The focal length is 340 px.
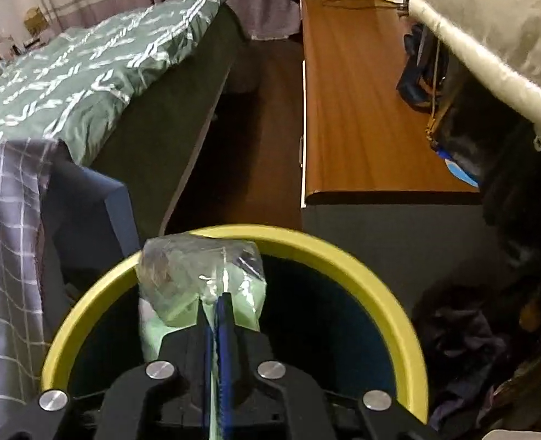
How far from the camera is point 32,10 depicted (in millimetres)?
2137

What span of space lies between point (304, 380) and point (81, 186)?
37.1cm

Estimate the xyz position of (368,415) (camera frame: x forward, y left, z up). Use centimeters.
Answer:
(6.5, -2.4, -4.3)

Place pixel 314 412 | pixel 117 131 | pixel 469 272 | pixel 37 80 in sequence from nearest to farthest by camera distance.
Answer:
pixel 314 412, pixel 469 272, pixel 117 131, pixel 37 80

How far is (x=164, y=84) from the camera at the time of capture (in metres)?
0.960

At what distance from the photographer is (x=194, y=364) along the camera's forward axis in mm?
84

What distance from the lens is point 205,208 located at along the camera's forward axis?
132.6cm

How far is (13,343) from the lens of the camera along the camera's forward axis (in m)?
0.156

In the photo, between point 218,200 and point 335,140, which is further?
point 218,200

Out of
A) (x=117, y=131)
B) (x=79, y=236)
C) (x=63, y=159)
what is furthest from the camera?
(x=117, y=131)

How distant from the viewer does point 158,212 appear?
0.915 m

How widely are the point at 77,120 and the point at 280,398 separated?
788mm

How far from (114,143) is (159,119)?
0.777 ft

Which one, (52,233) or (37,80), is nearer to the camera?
(52,233)

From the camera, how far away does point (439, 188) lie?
16.27 inches

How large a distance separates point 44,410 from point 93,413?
0.013 m

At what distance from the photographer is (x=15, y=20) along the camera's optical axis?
82.39 inches

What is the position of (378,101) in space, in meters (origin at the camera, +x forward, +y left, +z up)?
(0.571, -0.204, 0.212)

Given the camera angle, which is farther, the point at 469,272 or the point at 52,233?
the point at 469,272

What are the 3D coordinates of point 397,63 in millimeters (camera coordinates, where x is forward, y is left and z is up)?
(677, -305, 352)

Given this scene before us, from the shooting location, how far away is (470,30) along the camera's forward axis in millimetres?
170

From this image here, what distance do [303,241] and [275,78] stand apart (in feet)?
6.660

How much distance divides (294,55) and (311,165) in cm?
204.8
